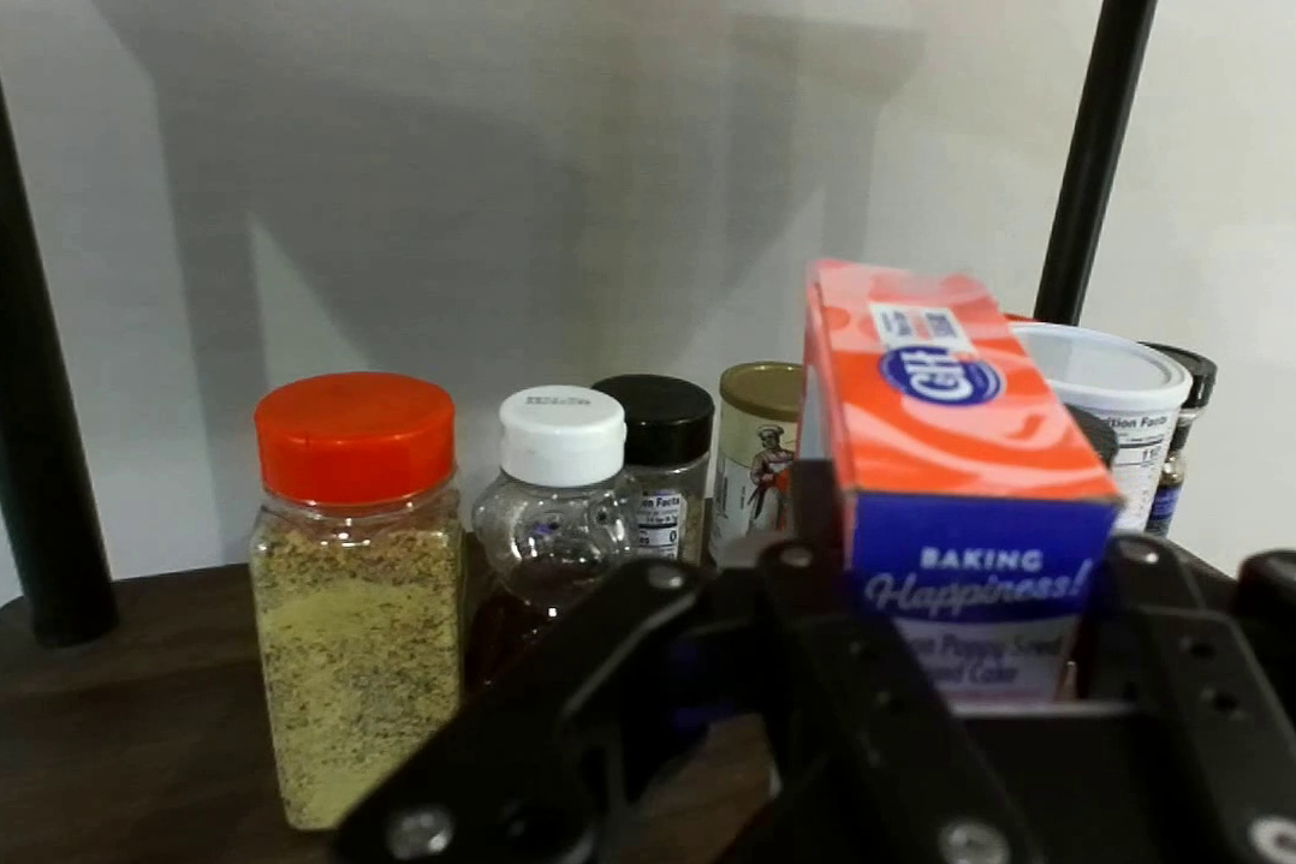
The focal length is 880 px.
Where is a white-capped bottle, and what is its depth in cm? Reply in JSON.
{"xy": [564, 504], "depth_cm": 27.3}
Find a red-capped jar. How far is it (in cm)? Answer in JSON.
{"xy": [355, 602], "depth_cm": 25.8}
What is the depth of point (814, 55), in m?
0.58
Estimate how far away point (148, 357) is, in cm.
49.6
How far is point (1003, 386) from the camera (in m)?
0.14
